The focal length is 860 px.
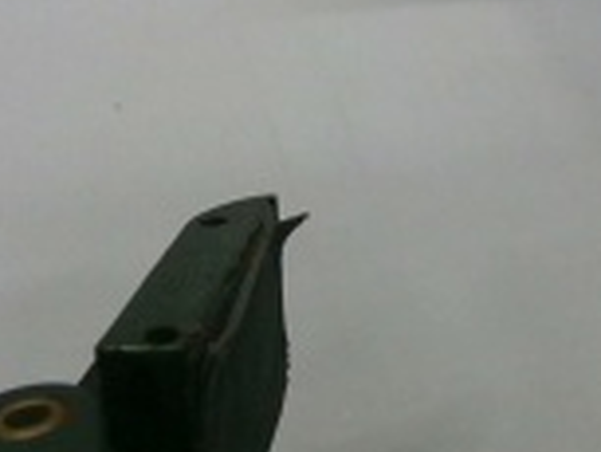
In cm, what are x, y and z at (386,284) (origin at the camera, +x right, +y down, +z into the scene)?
(1.6, 1.1, 15.4)

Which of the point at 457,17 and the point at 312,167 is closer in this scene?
the point at 312,167

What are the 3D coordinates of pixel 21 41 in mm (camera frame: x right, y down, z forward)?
(-58, -39, 188)

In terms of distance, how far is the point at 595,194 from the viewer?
0.551 feet

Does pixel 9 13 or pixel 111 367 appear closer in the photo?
pixel 111 367

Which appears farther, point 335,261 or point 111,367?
point 335,261

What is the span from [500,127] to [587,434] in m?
0.069

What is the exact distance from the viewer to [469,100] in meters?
0.183

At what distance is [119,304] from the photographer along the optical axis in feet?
0.493

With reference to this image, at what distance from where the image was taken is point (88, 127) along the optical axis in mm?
174

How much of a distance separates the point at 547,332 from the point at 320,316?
0.133 feet

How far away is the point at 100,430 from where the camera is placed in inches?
2.67

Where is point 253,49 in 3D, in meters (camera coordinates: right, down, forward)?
(-0.010, -0.039, 0.189)

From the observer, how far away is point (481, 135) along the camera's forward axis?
0.176 m

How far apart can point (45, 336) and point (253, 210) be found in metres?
0.064

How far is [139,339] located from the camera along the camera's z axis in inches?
2.88

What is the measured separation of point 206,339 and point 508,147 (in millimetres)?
116

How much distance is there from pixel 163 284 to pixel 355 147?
9.6cm

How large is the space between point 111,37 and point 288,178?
0.054 m

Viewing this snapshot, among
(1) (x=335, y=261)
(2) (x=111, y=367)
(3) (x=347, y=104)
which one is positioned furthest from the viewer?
(3) (x=347, y=104)

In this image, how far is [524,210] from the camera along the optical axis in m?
0.165

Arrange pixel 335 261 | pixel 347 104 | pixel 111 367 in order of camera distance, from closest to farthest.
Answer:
pixel 111 367 < pixel 335 261 < pixel 347 104

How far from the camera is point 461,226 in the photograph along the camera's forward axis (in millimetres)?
162
